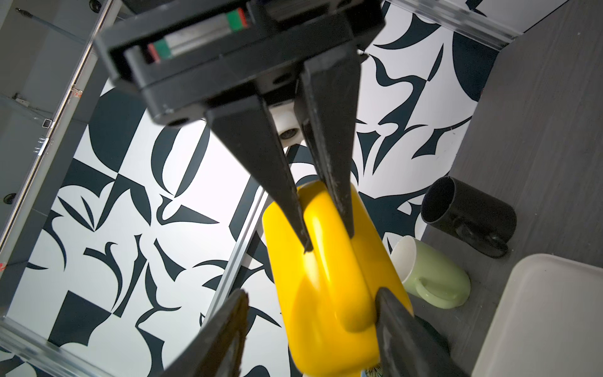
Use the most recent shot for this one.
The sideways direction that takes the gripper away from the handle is left.
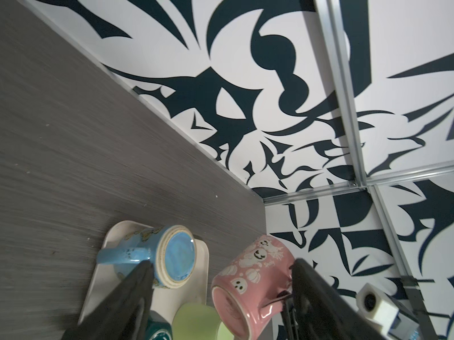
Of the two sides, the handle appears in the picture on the left.
